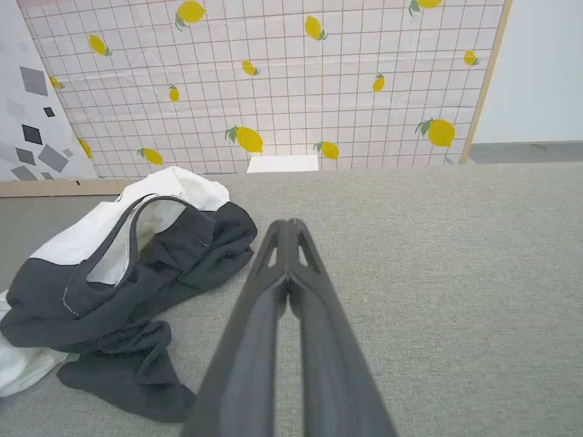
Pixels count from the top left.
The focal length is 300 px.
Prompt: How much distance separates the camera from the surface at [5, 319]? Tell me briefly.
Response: The depth is 20.9 centimetres.

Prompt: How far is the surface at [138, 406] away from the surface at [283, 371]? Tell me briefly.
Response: Estimated: 10.4 centimetres.

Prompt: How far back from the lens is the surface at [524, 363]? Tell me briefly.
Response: The depth is 21.4 centimetres.

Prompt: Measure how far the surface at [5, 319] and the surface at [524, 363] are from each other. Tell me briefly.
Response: About 38.0 centimetres, straight-line.

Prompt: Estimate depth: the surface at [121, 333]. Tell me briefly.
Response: 21.5 centimetres, roughly.

